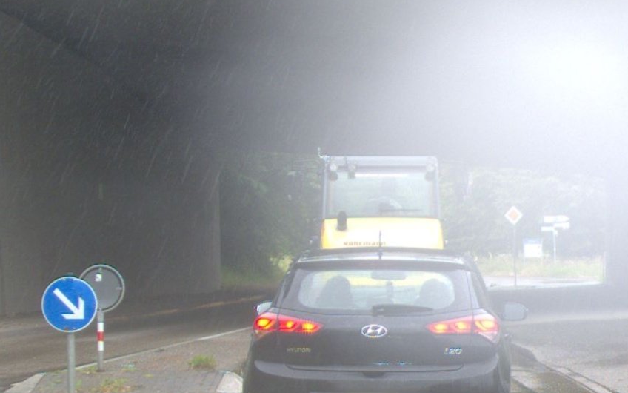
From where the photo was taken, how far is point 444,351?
614 inches

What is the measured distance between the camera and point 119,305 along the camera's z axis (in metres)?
19.3

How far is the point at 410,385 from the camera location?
15474 mm

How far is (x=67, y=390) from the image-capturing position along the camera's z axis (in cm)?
1932
